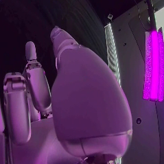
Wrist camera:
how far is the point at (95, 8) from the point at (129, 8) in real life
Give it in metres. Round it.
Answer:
~1.1 m
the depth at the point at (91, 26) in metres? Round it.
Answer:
~1.9 m
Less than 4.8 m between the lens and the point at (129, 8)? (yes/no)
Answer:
yes
